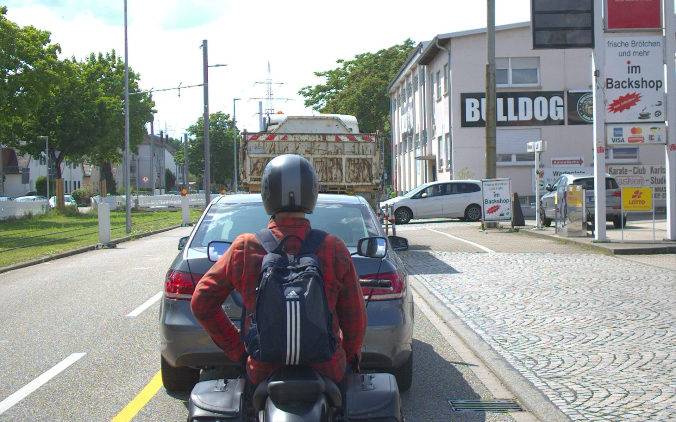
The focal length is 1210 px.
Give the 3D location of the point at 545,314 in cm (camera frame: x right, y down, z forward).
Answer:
(239, 122, 1375)

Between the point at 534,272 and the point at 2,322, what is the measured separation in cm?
911

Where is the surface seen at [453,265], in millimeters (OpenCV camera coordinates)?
(2162, 1071, 22180)

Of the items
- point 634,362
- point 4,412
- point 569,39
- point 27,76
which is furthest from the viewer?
point 27,76

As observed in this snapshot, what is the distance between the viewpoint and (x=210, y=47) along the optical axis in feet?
230

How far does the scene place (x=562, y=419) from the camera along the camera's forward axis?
7995mm

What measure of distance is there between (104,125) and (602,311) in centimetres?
6259

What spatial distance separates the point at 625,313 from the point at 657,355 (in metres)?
3.18

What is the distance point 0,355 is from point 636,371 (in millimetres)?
5727

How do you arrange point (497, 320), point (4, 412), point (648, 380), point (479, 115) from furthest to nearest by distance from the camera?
point (479, 115) → point (497, 320) → point (648, 380) → point (4, 412)

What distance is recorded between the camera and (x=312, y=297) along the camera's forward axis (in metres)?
4.59

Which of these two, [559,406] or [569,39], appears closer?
[559,406]

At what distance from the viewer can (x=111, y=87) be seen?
76.2 meters

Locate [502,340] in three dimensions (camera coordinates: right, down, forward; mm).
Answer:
(1612, 1292, 11680)

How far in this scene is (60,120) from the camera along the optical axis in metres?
73.3

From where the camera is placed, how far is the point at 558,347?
436 inches

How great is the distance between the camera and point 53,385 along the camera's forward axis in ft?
30.5

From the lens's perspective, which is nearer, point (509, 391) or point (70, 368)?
point (509, 391)

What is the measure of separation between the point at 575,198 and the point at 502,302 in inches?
781

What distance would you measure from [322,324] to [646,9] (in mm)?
22314

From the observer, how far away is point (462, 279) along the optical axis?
62.3ft

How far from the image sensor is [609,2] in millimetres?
25452

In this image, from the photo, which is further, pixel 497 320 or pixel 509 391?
pixel 497 320
